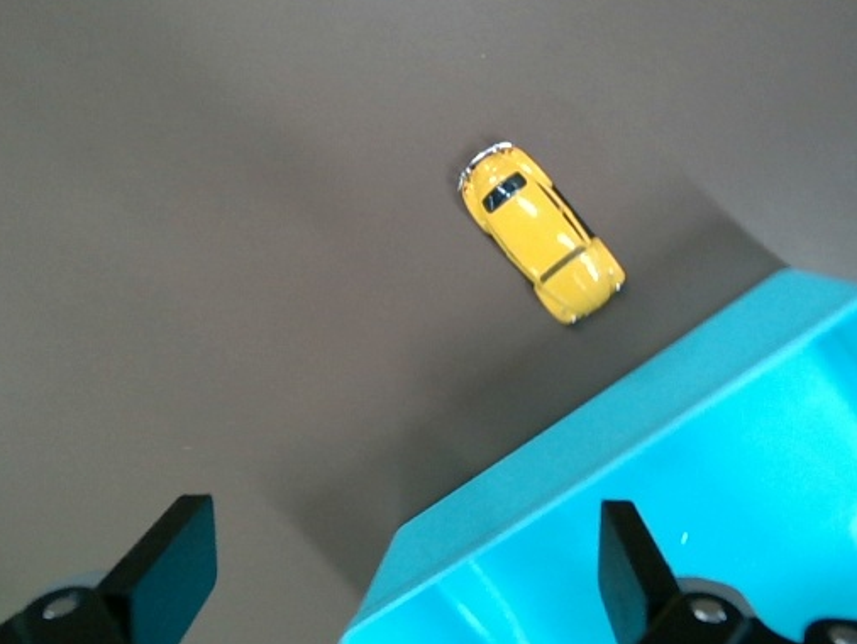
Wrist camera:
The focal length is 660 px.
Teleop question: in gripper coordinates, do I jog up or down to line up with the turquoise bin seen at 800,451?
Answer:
The gripper should go down.
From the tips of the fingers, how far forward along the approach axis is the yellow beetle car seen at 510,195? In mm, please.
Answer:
200mm along the approach axis.
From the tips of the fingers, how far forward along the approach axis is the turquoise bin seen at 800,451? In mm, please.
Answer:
222mm along the approach axis.
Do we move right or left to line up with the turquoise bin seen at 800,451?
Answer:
Right, judging by the image.
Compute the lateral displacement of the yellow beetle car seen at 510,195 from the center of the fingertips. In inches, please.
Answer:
1.7in right, more or less.
